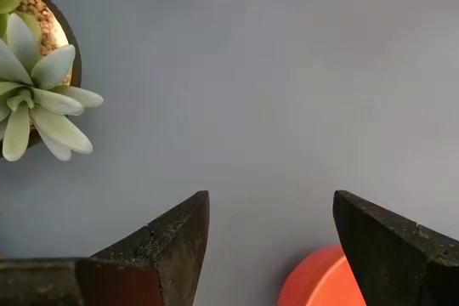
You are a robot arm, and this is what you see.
How far back from the lens is the red bowl @ (321, 280)? Use centimetres.
21.3cm.
How far back from the lens is the small succulent pot @ (15, 94)? Use centimetres.
12.0cm.
Which way is the red bowl @ (321, 280) from the fingertips, left or right, and how far? Use centimetres.
4.7cm to the right.
Which direction and how far sideways to align the fingertips with the small succulent pot @ (15, 94)? Use centimetres.
11.2cm to the left.
